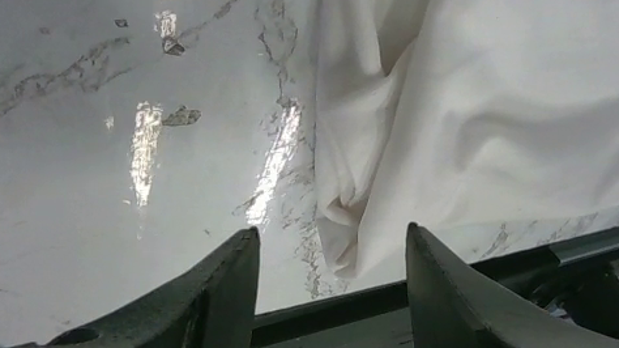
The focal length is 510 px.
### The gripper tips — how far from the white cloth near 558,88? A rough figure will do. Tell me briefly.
Roughly 11 cm.

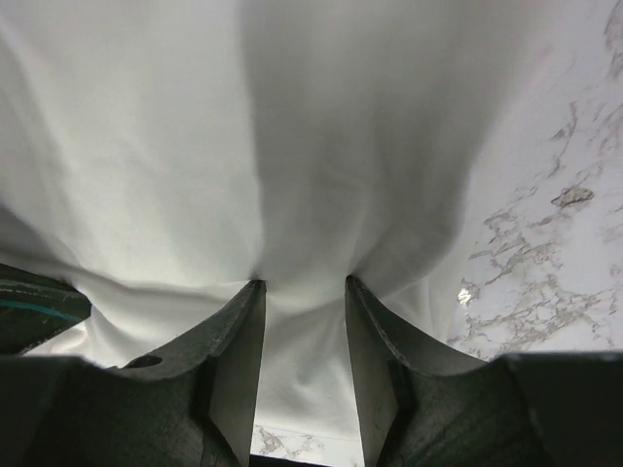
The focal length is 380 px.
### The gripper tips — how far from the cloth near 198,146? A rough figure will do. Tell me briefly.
Roughly 7 cm.

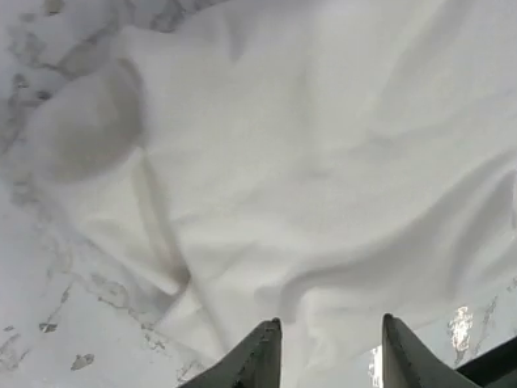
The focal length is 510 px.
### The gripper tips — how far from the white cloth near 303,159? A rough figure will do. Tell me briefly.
Roughly 10 cm.

